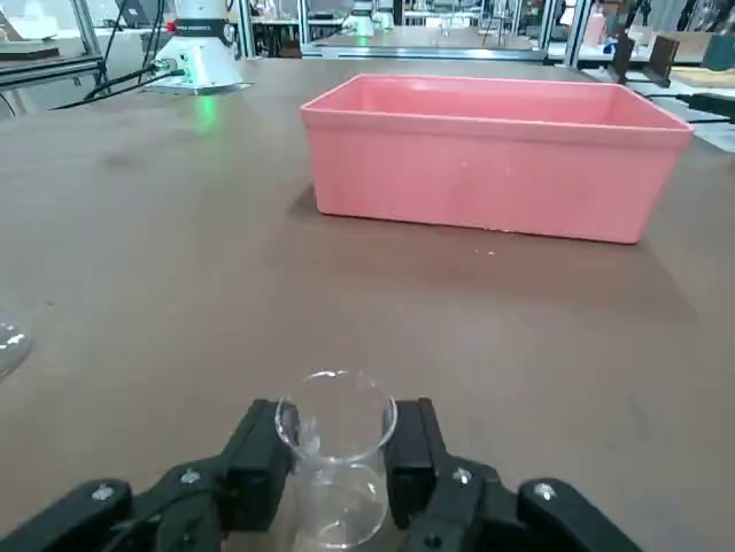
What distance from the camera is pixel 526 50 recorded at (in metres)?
2.110

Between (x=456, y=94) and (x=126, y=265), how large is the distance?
432 millimetres

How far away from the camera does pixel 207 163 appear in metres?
0.581

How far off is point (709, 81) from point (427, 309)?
4.488 feet

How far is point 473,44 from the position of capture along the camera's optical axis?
2346 mm

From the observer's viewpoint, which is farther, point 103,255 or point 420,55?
point 420,55

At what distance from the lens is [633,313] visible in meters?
0.305

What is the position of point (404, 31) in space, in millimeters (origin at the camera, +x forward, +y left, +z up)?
(3036, -233, 1713)

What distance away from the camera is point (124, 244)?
388 mm

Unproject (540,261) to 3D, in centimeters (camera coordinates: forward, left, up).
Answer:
(36.6, -14.0, 1.6)

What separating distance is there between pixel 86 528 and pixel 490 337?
237 millimetres

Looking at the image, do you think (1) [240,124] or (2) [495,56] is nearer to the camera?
(1) [240,124]

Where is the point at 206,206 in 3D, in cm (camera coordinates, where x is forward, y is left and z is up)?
(46.0, 17.1, 7.7)

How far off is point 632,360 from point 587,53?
87.17 inches

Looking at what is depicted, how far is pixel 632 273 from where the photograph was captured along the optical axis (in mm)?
351

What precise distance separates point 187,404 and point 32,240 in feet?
0.915

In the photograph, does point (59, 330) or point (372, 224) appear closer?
point (59, 330)

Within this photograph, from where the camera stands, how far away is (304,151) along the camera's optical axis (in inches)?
25.08

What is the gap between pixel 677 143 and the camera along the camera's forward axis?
1.099 feet

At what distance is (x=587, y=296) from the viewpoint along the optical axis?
323mm

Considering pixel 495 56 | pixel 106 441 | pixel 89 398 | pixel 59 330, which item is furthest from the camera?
pixel 495 56

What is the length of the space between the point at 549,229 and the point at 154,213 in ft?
1.252

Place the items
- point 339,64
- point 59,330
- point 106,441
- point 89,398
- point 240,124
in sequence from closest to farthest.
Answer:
point 106,441, point 89,398, point 59,330, point 240,124, point 339,64
